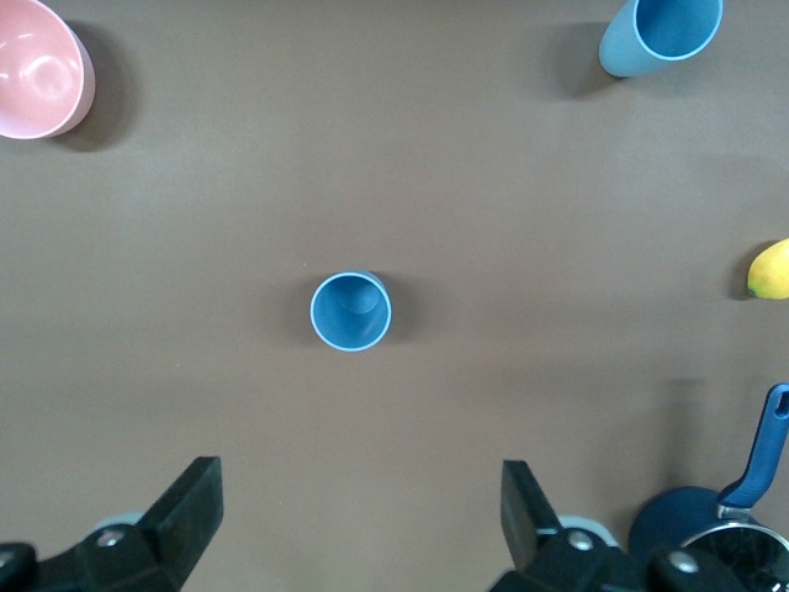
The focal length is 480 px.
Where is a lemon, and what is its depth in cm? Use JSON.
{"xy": [768, 274], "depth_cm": 52.7}
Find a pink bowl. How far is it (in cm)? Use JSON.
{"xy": [47, 79], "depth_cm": 51.0}
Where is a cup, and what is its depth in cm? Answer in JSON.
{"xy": [351, 307], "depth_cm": 56.4}
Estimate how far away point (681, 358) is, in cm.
58.5
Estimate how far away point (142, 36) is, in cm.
51.2
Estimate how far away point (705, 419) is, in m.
0.601
